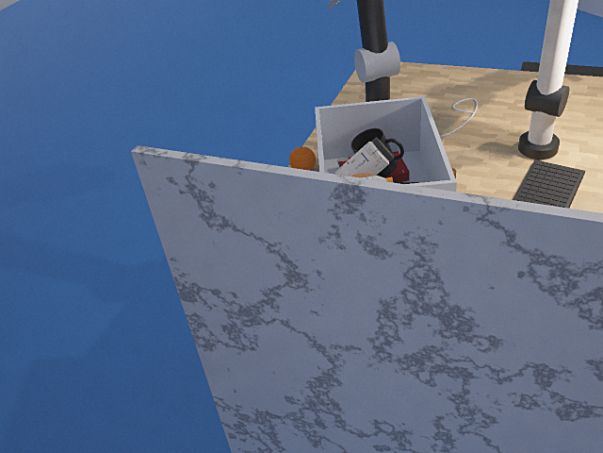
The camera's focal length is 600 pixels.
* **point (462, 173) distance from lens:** 1.64 m.
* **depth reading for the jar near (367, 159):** 1.46 m.
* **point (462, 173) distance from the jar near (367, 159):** 0.33 m.
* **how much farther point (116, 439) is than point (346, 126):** 0.38 m.
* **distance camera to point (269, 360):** 1.35 m.
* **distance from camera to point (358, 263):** 1.05 m.
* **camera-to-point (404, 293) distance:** 1.05 m.
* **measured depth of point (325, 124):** 1.68 m.
